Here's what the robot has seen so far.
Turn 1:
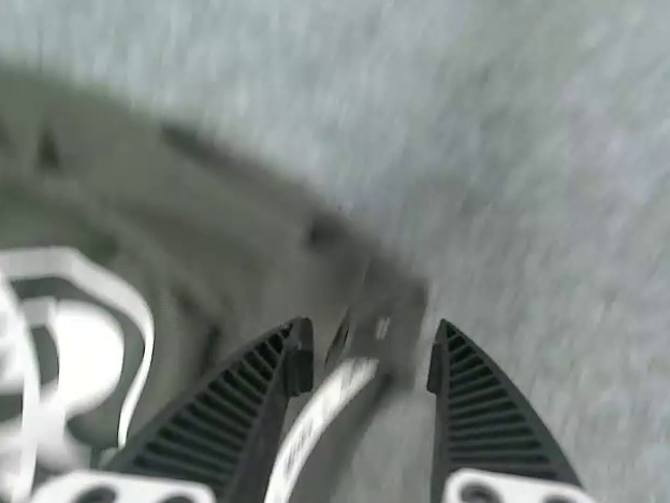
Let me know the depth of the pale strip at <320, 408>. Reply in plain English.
The distance between the lens and the pale strip at <320, 408> is 20.5 cm.
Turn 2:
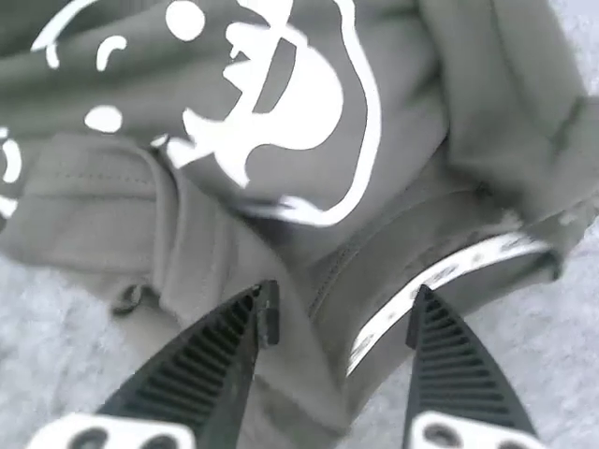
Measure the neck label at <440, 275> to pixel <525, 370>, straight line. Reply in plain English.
As the crow flies, the neck label at <440, 275> to pixel <525, 370> is 6.6 cm.
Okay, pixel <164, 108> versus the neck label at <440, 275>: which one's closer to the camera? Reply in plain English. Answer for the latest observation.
Weighing pixel <164, 108> against the neck label at <440, 275> for camera distance, the nearer is pixel <164, 108>.
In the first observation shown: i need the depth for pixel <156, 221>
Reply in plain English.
The scene depth at pixel <156, 221> is 20.3 cm.
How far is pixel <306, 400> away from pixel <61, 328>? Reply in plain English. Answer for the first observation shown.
Going straight from pixel <306, 400> to pixel <61, 328> covers 10.3 cm.
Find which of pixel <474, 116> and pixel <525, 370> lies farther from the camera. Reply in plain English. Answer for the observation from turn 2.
Of the pair pixel <474, 116> and pixel <525, 370>, the one farther out is pixel <525, 370>.
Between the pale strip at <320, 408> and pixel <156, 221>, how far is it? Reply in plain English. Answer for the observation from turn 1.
The real-world distance between pixel <156, 221> and the pale strip at <320, 408> is approximately 10.4 cm.
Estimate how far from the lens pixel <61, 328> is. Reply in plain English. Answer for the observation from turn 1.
Pixel <61, 328> is at a depth of 19.8 cm.
